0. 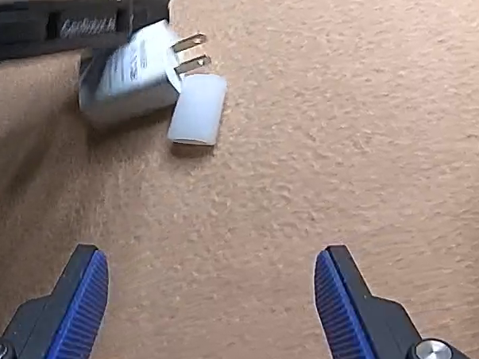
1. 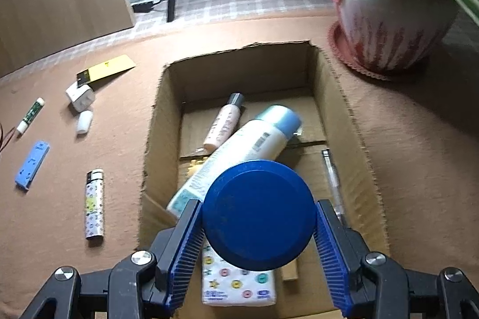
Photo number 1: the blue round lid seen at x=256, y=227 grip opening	1.9 in.
